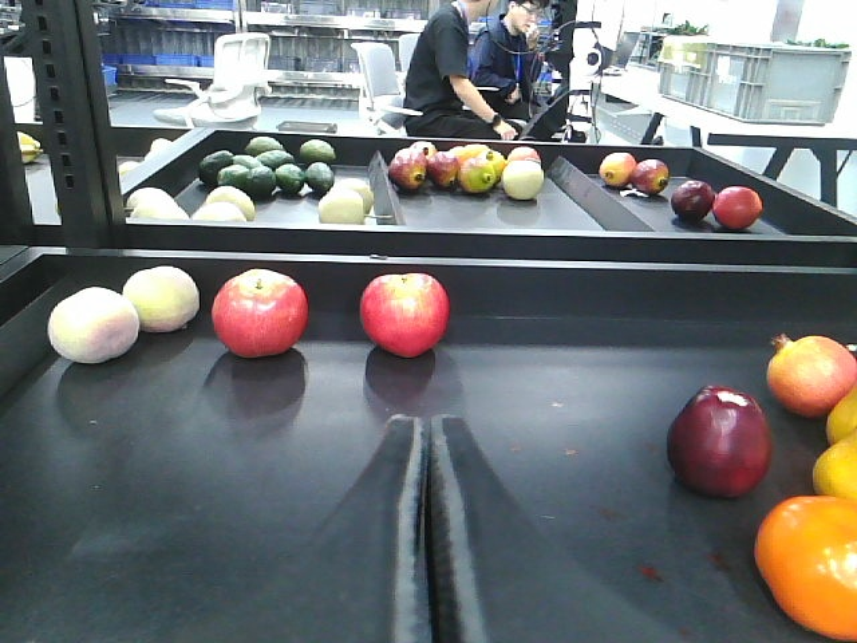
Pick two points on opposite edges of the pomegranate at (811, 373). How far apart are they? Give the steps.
Physical size: about 7.9 cm
Endpoints: (809, 417), (813, 335)
Size in pixels = sqrt((813 - 809)^2 + (417 - 335)^2) = 82 px
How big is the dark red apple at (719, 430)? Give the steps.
Physical size: about 8.6 cm
Endpoints: (719, 386), (719, 497)
Size in pixels = 497 - 386 = 111 px
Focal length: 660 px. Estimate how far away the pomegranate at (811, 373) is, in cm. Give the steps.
Depth = focal length * physical size / size in pixels = 660 * 7.9 / 82 = 63.6 cm
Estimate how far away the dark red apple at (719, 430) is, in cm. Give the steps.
Depth = focal length * physical size / size in pixels = 660 * 8.6 / 111 = 51.1 cm
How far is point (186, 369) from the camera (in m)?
0.692
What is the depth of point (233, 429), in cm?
59.9
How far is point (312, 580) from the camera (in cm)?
6.8
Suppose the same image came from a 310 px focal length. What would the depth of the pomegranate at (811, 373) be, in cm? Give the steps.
Depth = focal length * physical size / size in pixels = 310 * 7.9 / 82 = 29.9 cm
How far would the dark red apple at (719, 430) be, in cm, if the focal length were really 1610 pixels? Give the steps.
Depth = focal length * physical size / size in pixels = 1610 * 8.6 / 111 = 124.7 cm
